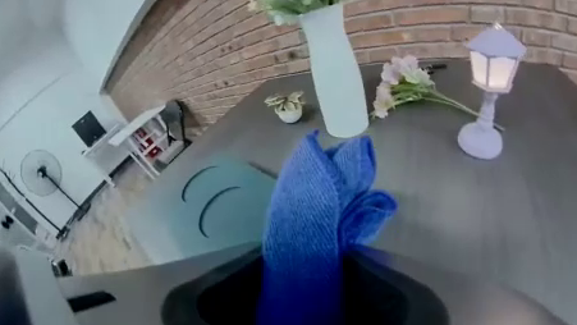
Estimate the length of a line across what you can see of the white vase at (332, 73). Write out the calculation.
Actual size: about 8.4 cm
Edges: (313, 79), (358, 66)
Size in the image = sqrt((358 - 313)^2 + (79 - 66)^2) = 47 px
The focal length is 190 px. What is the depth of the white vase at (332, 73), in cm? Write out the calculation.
Depth = focal length * actual size / size in the image = 190 * 8.4 / 47 = 34.0 cm
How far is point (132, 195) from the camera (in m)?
2.063
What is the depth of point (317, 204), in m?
0.089
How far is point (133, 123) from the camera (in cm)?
169.8
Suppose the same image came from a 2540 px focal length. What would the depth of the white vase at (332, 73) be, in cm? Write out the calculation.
Depth = focal length * actual size / size in the image = 2540 * 8.4 / 47 = 454.0 cm
